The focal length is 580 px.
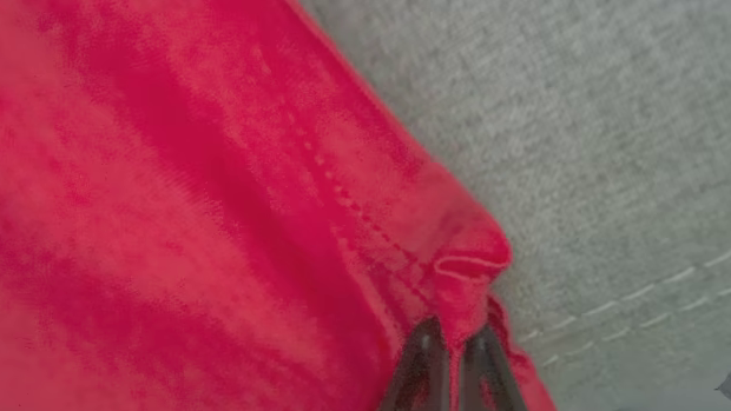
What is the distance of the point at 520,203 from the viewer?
3.78 inches

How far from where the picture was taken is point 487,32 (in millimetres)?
90

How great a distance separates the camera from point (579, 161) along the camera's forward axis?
9.3 cm

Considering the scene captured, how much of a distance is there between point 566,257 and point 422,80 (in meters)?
0.038

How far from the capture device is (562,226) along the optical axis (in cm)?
9.6

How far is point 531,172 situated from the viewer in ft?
0.311

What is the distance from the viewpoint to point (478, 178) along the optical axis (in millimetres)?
96

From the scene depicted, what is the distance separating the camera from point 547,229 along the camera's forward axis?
0.315 ft

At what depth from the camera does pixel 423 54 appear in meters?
0.092

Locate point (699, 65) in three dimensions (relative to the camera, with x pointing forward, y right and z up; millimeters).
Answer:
(85, 50, 21)

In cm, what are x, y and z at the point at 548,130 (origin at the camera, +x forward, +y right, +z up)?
(9.2, 2.9, 1.2)

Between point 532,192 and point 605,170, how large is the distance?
0.040 feet

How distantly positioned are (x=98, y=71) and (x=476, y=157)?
2.49 inches
